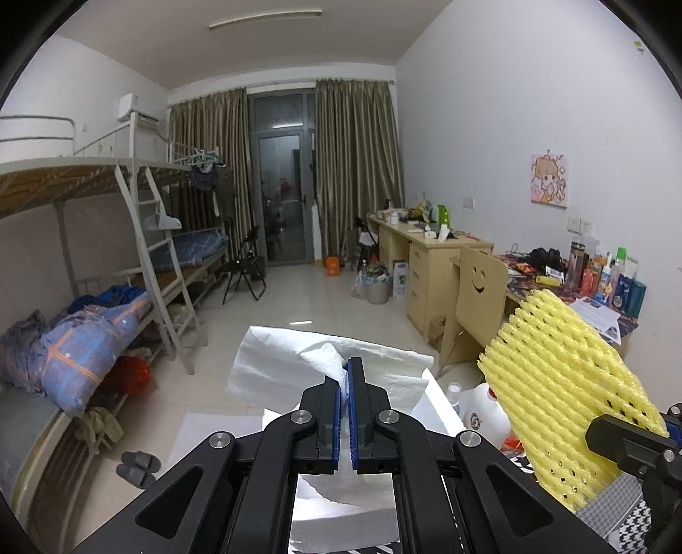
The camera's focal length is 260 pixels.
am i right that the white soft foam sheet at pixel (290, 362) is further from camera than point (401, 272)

No

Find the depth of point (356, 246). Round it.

3.2 m

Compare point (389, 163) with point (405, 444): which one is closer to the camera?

Point (405, 444)

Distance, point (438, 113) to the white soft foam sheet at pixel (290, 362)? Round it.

2.9 m

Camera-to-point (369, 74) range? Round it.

2.8 m

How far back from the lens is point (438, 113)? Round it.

2.1 m

